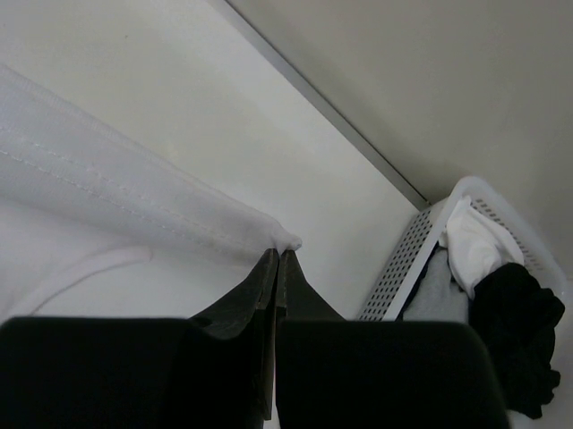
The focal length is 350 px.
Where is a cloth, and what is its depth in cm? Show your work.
Pixel: (516, 315)
Edges: (496, 270), (553, 394)
Size in pixels = sqrt((553 - 496)**2 + (394 - 270)**2) = 136 px
Physical size ~ 15.7 cm
Distance = focal length * physical size / size in pixels = 350 * 15.7 / 136 = 40.4 cm
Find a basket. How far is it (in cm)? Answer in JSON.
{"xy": [408, 258], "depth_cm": 43.5}
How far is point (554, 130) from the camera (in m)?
0.333
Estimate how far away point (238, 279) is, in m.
0.417
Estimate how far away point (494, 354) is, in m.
0.392
